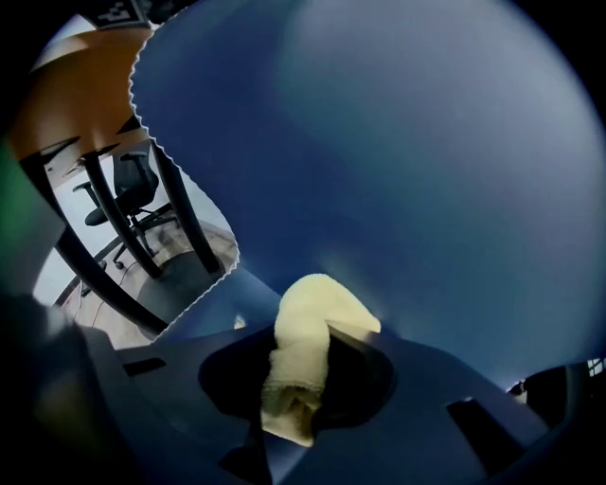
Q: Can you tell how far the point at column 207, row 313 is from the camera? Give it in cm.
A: 12.7 cm
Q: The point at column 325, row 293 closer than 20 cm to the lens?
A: Yes
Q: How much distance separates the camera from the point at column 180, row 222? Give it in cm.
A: 46.7 cm
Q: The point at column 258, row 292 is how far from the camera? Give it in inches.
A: 5.7 in
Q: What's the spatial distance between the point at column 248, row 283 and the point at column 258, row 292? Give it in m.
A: 0.018 m
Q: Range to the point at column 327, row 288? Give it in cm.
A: 10.3 cm
